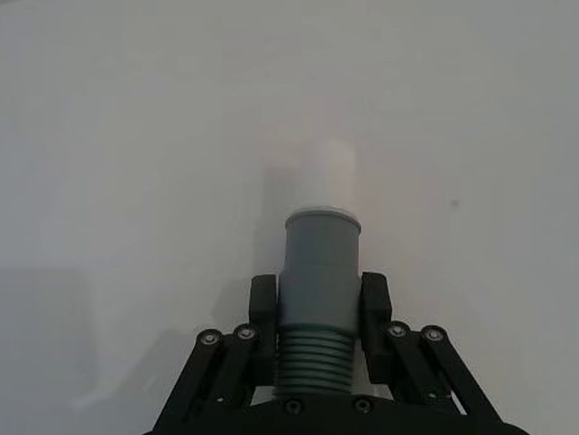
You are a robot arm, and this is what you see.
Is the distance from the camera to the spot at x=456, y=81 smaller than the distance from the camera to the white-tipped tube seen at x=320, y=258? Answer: Nope.
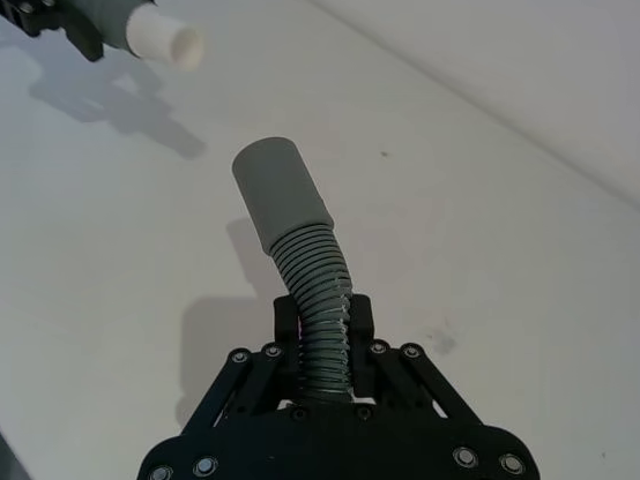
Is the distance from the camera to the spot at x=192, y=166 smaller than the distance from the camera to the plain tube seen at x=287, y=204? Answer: Nope.
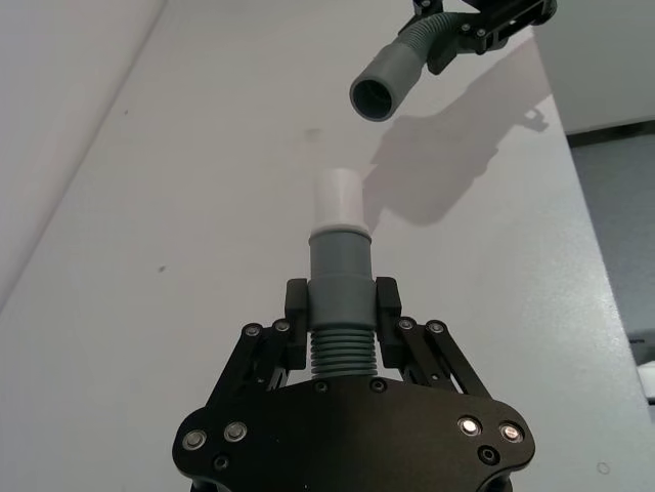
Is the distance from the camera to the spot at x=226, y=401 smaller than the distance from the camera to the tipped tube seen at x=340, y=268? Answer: Yep.
